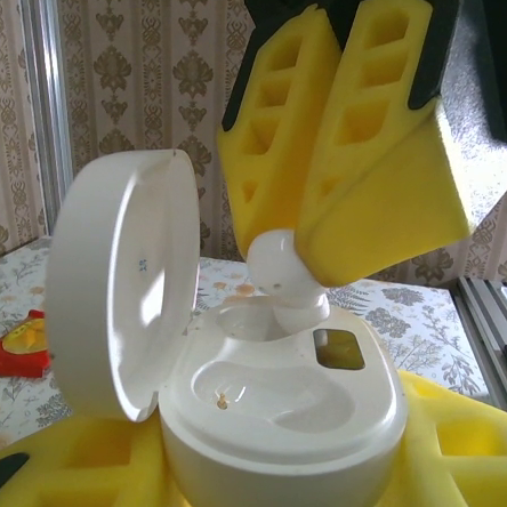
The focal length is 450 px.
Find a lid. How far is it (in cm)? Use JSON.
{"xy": [106, 316], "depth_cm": 5.0}
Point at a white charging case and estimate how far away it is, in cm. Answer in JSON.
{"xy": [271, 427], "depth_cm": 5.9}
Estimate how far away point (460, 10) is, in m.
0.084
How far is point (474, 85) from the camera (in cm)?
9.2
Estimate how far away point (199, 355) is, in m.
0.077
